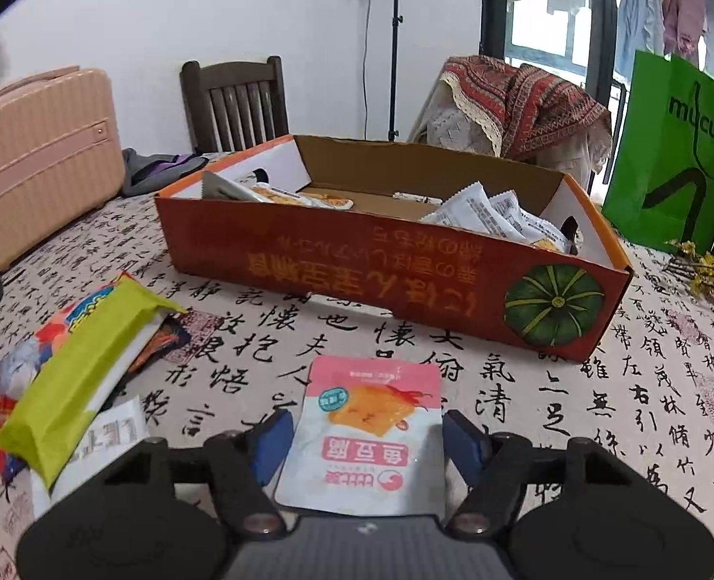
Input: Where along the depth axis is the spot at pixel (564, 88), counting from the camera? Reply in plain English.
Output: Somewhere near 80.0 centimeters.
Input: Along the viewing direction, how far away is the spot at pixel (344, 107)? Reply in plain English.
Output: Maybe 163.0 centimeters.
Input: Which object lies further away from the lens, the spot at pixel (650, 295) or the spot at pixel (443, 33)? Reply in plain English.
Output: I'd go with the spot at pixel (443, 33).
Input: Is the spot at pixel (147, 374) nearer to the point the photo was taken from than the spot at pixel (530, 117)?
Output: Yes.
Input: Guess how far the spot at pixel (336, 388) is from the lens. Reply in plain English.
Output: That's 16.7 centimeters.
